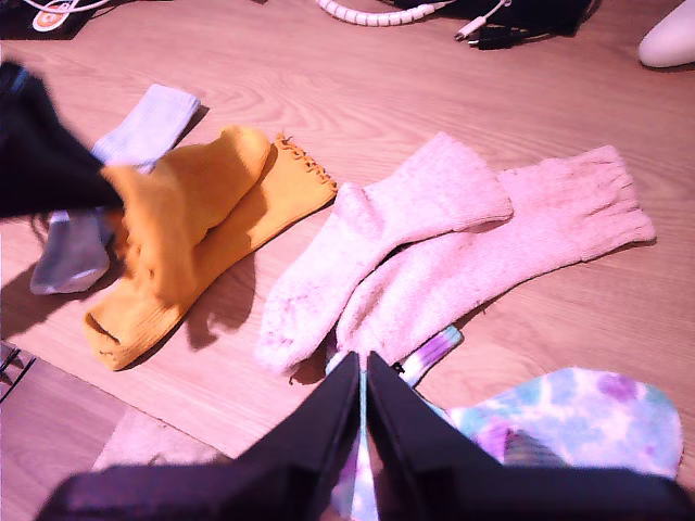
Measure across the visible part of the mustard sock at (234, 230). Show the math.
Actual span ≈ 22.2 cm
Edges: (96, 355), (312, 161)
Apparent span = √((312 − 96)² + (355 − 161)²) = 290 px
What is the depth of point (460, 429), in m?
0.277
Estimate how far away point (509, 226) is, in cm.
34.9
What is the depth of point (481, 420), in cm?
27.5
